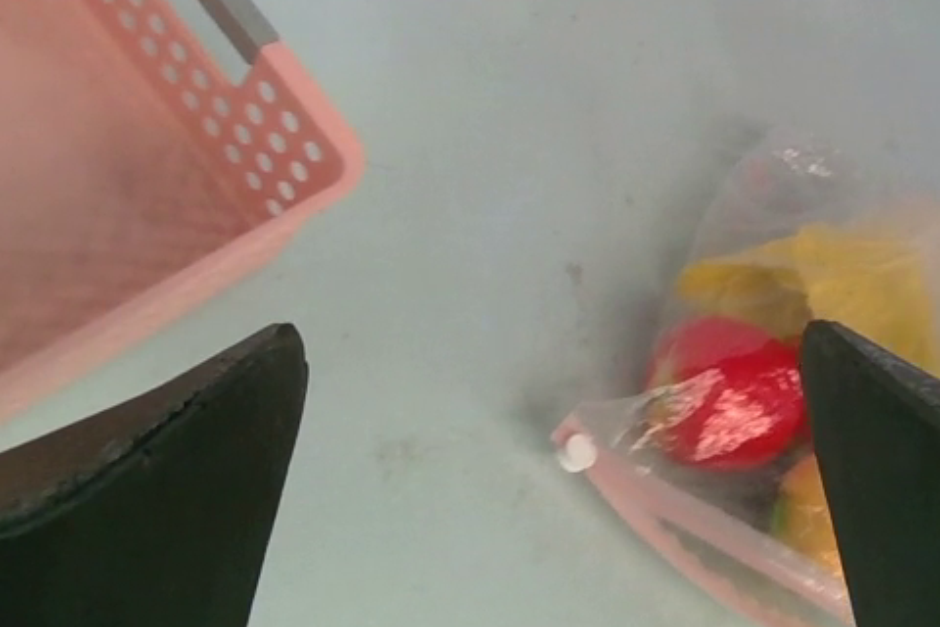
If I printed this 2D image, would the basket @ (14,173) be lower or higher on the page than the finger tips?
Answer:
Higher
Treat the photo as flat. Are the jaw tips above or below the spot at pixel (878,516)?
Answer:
Above
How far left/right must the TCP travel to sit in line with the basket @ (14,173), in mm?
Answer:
Left 213 mm
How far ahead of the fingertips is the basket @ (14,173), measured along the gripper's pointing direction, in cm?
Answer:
14.7 cm
